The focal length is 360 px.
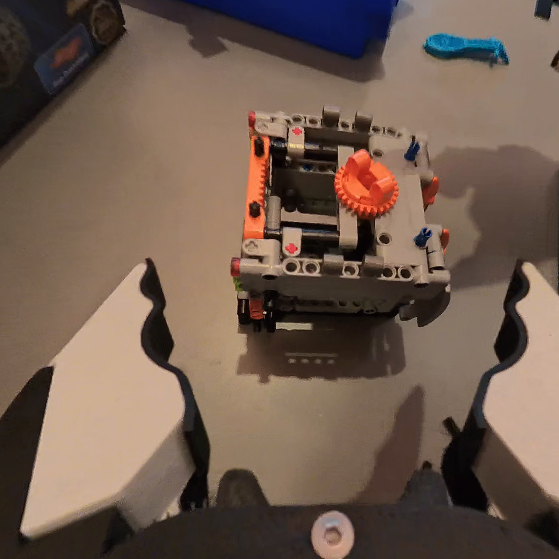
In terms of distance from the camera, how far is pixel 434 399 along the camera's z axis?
21.6cm

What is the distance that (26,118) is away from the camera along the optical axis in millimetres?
284

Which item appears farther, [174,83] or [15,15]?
[174,83]

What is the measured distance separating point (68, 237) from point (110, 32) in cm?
18.3

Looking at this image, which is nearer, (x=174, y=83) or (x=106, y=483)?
(x=106, y=483)

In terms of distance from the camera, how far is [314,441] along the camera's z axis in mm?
207

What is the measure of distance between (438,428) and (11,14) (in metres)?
0.359

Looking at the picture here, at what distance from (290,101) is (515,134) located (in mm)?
215

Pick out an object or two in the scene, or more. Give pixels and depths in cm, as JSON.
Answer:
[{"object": "table", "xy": [93, 230], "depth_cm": 25.8}, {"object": "block model", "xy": [340, 218], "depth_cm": 15.5}]

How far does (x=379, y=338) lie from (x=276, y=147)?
5.36 inches

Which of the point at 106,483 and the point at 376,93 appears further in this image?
the point at 376,93

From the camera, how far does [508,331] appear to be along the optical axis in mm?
87

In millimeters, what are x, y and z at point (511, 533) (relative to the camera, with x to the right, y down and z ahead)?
(32, 35, 44)

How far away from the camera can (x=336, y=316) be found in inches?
9.35

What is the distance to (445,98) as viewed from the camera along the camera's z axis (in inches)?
12.96

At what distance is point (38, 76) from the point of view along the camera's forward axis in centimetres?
27.8

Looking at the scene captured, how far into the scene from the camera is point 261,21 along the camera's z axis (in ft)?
1.126

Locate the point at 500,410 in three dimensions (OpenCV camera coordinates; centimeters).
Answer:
(4.4, 2.6, 6.4)
